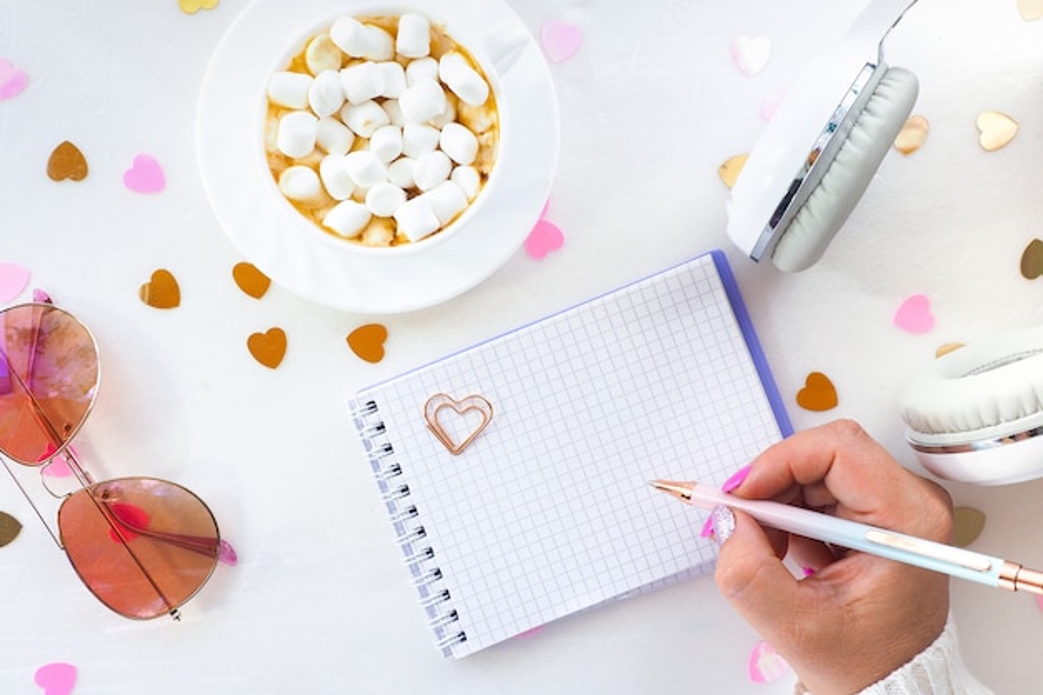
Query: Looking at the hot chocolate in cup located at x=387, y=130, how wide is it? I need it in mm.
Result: 93
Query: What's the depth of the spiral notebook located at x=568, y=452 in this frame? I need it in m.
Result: 0.591
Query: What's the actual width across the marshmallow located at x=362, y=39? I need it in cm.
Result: 1.2
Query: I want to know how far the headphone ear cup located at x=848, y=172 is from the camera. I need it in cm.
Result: 52.6
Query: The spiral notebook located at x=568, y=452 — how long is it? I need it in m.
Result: 0.156
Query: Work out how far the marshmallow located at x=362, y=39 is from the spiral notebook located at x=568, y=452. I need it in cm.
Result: 16.8
